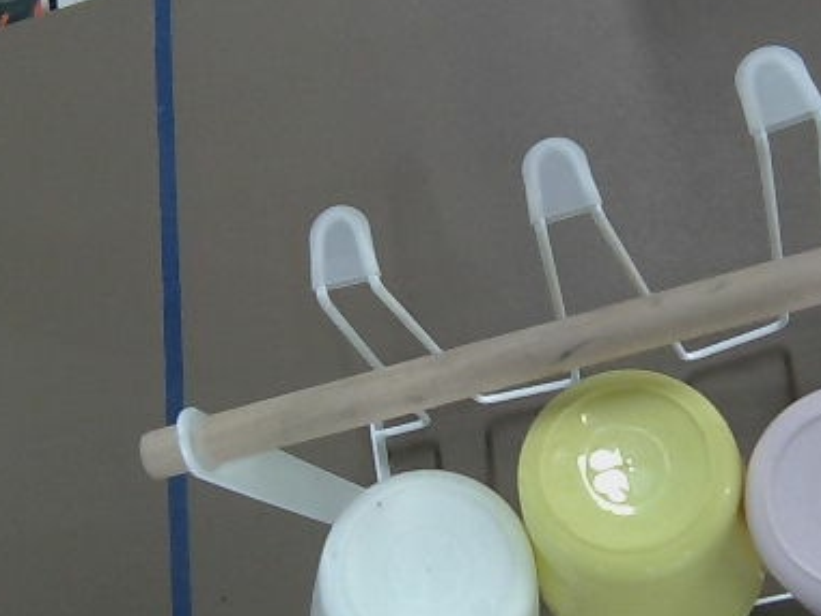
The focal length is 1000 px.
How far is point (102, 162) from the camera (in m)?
0.526
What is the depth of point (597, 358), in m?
0.249
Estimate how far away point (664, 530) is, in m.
0.242
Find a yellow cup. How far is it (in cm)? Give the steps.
Position in the image: (632, 474)
Endpoints: (532, 538), (739, 498)
Apparent span = √((739 − 532)² + (538 − 498)²) = 211 px
True span ≈ 5.2 cm
Distance from the camera = focal length × true span ÷ apparent span = 1000 × 5.2 ÷ 211 = 24.6 cm
